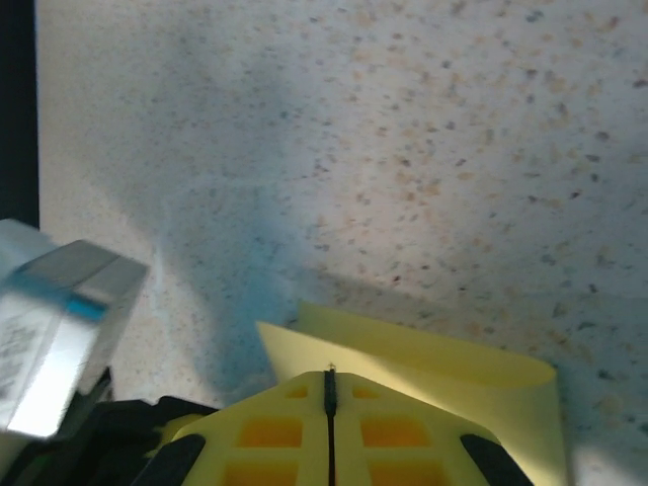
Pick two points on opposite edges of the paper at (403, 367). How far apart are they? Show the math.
Physical span ≈ 9.2 cm
Endpoints: (295, 323), (562, 432)
Apparent span = sqrt((562 - 295)^2 + (432 - 323)^2) = 288 px
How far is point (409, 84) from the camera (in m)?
0.11
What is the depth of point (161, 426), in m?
0.14
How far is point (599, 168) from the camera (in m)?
0.08
